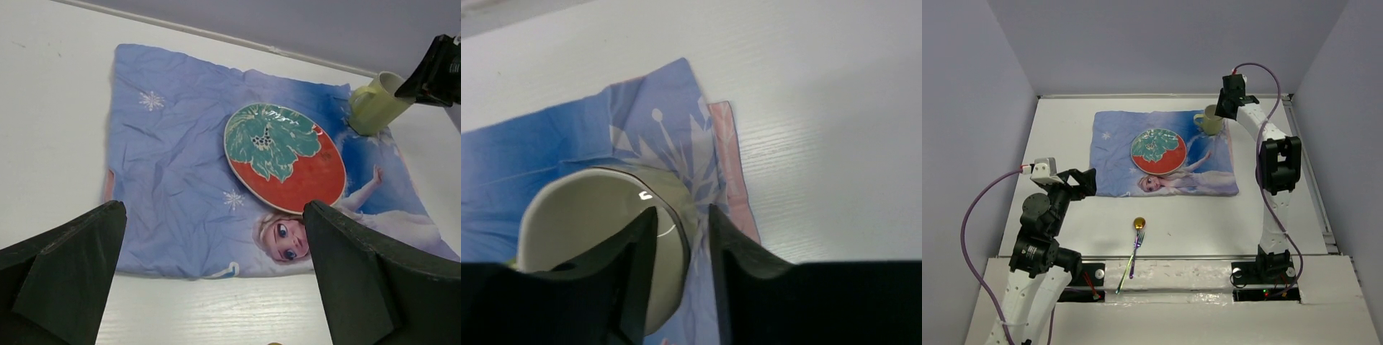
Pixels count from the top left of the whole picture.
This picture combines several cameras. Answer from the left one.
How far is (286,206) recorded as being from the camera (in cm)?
46.6

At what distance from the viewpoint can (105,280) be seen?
0.125 meters

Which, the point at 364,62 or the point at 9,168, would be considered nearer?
the point at 9,168

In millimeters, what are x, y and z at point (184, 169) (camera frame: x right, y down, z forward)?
(-64, -4, 448)

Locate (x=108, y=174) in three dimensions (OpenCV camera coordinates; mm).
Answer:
(-155, 3, 411)

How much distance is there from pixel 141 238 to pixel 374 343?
0.324 m

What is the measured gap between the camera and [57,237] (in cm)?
9.7

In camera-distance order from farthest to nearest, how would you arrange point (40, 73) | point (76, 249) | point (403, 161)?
point (403, 161) > point (40, 73) > point (76, 249)

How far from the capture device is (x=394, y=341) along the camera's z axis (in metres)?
0.074

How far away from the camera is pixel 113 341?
32.1cm

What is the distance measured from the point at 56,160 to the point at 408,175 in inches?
23.95

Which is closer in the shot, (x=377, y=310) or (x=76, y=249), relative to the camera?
(x=377, y=310)

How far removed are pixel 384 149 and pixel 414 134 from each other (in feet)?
0.486

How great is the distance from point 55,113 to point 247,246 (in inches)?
12.32

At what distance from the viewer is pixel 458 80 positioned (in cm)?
49.7

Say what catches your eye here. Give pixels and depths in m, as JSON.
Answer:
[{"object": "mat", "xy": [167, 174], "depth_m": 0.436}]

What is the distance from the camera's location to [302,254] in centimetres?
43.8

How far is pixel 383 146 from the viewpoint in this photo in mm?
646
